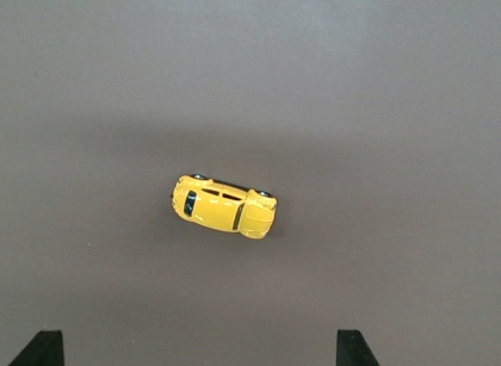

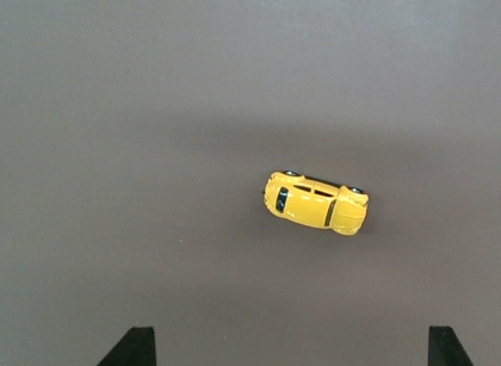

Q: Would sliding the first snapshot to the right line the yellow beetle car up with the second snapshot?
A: Yes
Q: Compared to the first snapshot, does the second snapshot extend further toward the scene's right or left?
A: Left
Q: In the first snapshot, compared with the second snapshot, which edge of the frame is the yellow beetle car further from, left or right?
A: Right
